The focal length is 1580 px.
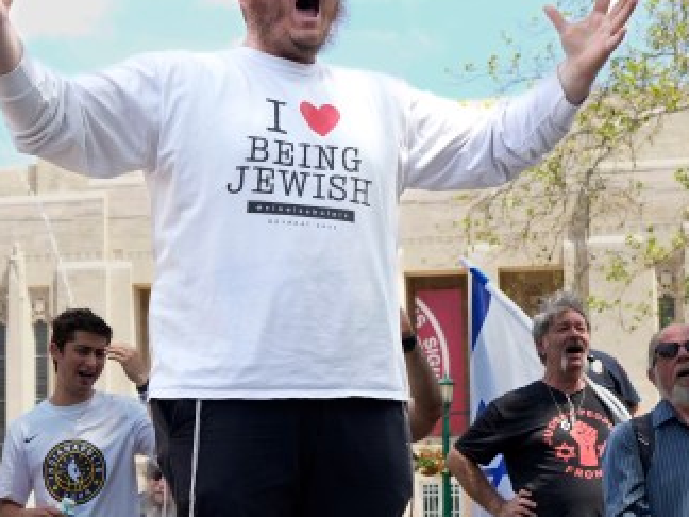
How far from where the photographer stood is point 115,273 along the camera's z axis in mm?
50216

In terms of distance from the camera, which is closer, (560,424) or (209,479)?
(209,479)

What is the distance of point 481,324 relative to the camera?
8608 millimetres

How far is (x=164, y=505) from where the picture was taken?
7384mm

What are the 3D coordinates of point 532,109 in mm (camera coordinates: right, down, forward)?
(462, -364, 3939)

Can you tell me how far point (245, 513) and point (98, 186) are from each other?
1907 inches

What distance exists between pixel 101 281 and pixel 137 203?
291 centimetres

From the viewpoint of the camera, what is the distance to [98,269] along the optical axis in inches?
1975

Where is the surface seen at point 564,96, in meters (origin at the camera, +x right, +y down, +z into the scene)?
(0.53, -0.39, 3.90)

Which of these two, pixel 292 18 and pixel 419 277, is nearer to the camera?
pixel 292 18

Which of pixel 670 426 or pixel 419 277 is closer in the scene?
pixel 670 426

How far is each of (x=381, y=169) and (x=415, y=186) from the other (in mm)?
408

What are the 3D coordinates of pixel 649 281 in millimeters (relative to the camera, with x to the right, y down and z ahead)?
(7536, 601, 39336)

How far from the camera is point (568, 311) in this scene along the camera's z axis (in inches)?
283

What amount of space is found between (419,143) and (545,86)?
0.34 metres

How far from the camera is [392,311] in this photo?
3.70m

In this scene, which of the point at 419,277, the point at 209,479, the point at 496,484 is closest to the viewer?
the point at 209,479

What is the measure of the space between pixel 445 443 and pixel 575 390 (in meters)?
27.9

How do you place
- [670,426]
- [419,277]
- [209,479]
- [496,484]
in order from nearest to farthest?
[209,479], [670,426], [496,484], [419,277]

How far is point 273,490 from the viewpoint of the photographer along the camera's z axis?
3.44 metres

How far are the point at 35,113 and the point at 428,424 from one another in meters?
3.34

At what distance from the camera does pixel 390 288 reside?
3.68 m

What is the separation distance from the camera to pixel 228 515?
11.2ft
